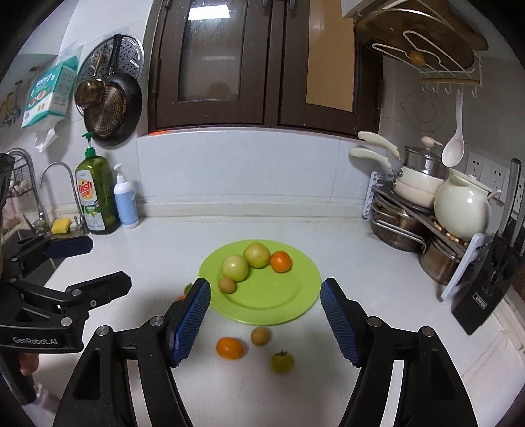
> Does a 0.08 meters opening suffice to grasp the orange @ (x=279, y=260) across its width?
Yes.
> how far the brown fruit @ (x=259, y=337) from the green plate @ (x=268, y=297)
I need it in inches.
~3.5 inches.
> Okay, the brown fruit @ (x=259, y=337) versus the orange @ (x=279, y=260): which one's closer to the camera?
The brown fruit.
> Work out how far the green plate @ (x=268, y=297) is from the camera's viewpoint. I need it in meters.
~0.323 meters.
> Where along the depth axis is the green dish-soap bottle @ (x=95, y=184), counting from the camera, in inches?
~14.9 inches.
